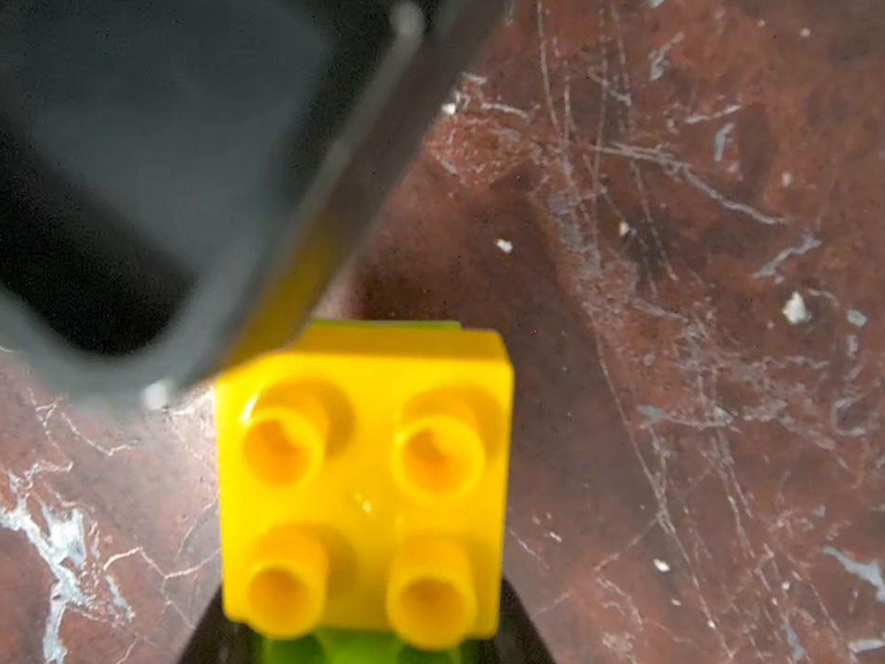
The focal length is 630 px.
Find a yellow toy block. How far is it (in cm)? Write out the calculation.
Position in the image: (363, 426)
Opposite edges: (219, 483), (505, 488)
Span in the image = √((505 − 219)² + (488 − 483)²) = 286 px
Real span ≈ 3.4 cm
Distance from the camera = focal length × real span ÷ span in the image = 630 × 3.4 ÷ 286 = 7.5 cm
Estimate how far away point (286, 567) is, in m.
0.07
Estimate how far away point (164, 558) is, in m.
0.16
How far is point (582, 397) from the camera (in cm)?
14.6
